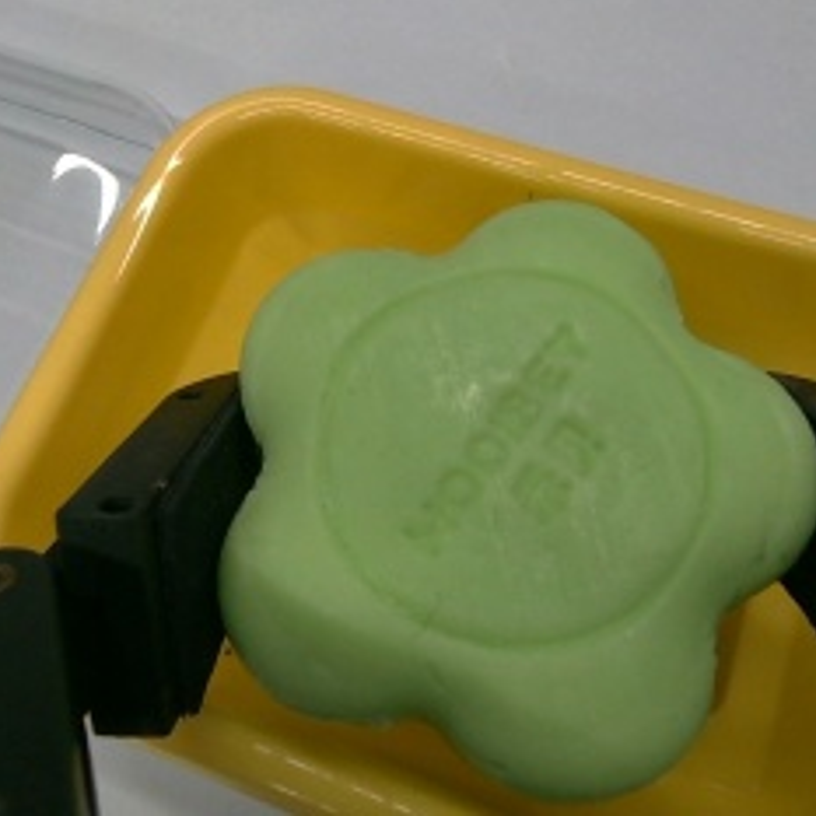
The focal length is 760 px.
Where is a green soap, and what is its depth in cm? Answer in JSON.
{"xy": [537, 492], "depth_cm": 6.7}
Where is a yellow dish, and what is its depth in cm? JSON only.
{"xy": [299, 176], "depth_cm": 12.4}
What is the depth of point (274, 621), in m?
0.069
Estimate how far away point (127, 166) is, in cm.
15.7
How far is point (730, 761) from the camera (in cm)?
11.4
